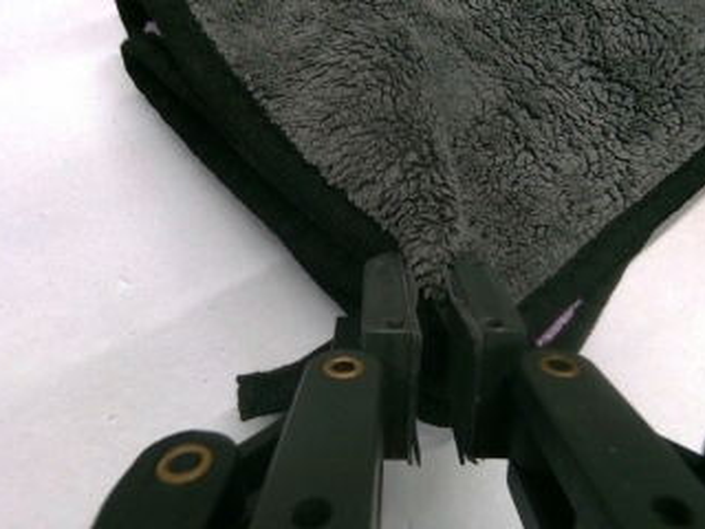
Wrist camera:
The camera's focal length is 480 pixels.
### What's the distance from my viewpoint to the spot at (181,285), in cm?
Close to 12.8 cm.

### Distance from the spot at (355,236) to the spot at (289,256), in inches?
Around 1.2 in.

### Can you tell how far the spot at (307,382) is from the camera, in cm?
About 6.6 cm from the camera.

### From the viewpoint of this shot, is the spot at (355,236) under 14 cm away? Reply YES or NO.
YES

